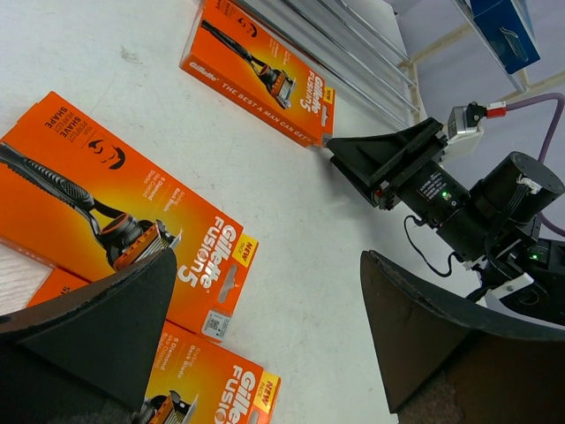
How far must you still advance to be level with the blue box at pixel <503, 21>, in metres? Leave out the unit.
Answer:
0.309
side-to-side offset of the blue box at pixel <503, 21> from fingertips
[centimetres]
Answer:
right 23.5
